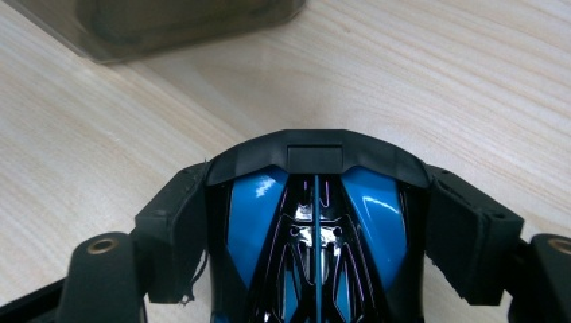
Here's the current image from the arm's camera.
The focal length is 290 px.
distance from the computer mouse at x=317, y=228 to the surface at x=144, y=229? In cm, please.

4.0 cm.

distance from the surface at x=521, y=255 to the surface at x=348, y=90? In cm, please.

9.4 cm.

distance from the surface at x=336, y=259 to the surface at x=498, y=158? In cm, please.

9.7 cm.

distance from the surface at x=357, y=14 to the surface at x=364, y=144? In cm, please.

10.3 cm.

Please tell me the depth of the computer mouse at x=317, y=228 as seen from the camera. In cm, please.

7.4 cm.

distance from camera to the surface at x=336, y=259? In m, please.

0.073 m.

